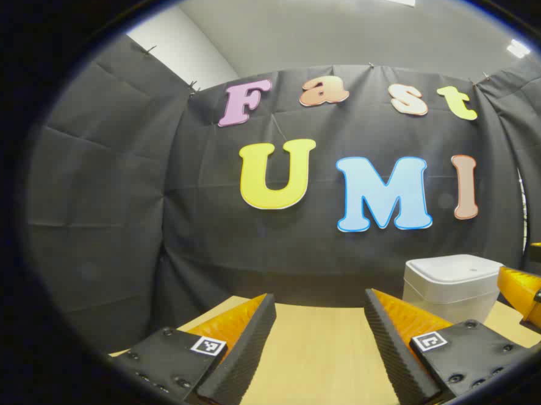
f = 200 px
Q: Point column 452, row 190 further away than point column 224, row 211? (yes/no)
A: No
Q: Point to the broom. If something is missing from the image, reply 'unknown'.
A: unknown
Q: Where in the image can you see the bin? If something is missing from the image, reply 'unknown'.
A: column 451, row 285
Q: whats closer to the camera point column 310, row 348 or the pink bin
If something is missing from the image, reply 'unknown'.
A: unknown
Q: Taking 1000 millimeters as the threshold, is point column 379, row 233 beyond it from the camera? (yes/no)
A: No
